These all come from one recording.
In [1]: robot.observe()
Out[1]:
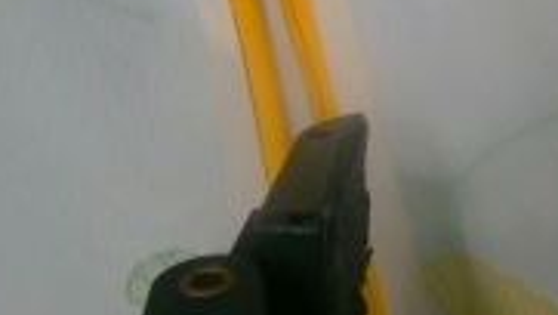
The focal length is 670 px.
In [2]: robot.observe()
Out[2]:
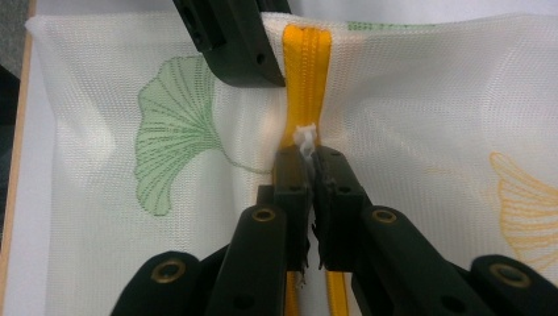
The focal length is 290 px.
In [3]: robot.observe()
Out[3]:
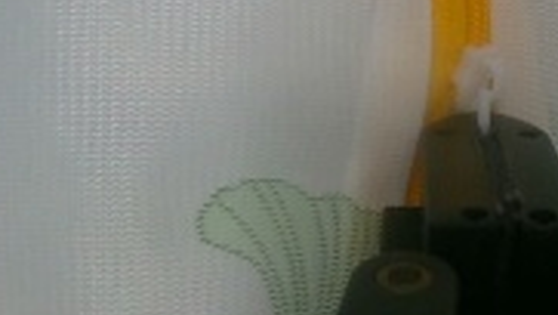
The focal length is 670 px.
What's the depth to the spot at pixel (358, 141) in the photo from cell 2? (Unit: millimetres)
~129 mm
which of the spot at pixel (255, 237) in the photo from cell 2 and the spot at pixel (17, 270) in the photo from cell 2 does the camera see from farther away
the spot at pixel (17, 270) in the photo from cell 2
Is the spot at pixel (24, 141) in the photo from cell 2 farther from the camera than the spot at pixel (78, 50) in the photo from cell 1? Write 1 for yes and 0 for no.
0
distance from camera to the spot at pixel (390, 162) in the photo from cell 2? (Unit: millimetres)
~126 mm
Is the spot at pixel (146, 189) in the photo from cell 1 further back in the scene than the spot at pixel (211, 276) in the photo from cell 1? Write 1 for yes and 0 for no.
1
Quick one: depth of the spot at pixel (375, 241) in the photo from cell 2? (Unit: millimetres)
~62 mm
